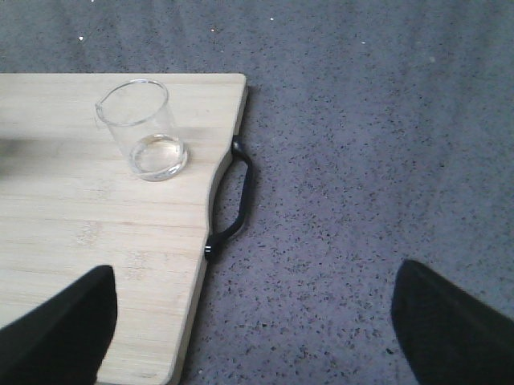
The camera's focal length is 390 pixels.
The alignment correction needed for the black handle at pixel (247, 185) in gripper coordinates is 0.7 centimetres to the left and 3.5 centimetres down.
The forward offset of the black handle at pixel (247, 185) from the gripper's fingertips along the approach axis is 18.0 centimetres.
